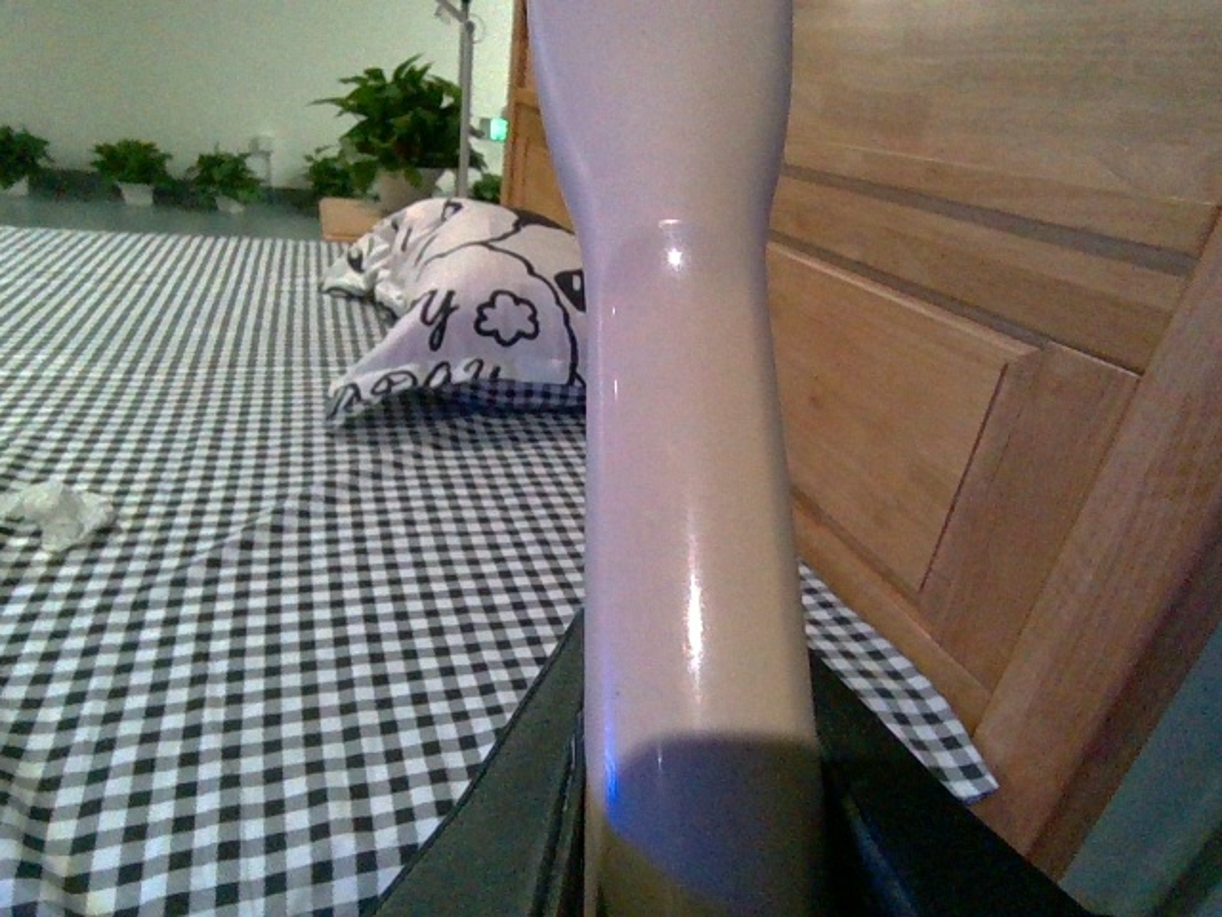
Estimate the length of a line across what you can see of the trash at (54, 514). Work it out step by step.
True size ≈ 4.8 cm
Opposite edges: (43, 547), (65, 486)
Apparent size = √((65 − 43)² + (547 − 486)²) = 65 px
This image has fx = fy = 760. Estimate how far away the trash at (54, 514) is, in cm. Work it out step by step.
Depth = focal length × true size / apparent size = 760 × 4.8 / 65 = 56.1 cm
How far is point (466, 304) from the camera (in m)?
0.846
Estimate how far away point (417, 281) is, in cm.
91.7
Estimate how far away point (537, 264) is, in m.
0.919
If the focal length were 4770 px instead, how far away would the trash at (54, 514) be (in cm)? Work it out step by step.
Depth = focal length × true size / apparent size = 4770 × 4.8 / 65 = 352.2 cm
